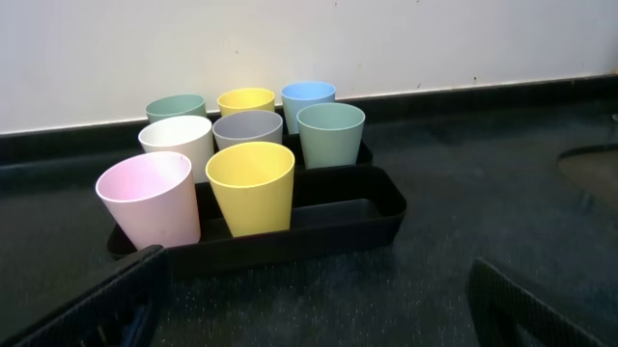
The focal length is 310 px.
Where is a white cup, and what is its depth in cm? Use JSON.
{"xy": [179, 134], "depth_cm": 35.3}
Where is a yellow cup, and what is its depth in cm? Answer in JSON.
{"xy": [249, 169], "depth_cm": 28.9}
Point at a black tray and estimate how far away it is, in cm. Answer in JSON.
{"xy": [349, 201], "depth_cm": 34.6}
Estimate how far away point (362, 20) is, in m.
0.43
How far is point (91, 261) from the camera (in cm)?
29.7
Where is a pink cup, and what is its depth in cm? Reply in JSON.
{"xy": [145, 187], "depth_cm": 28.3}
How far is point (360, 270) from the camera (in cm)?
27.3
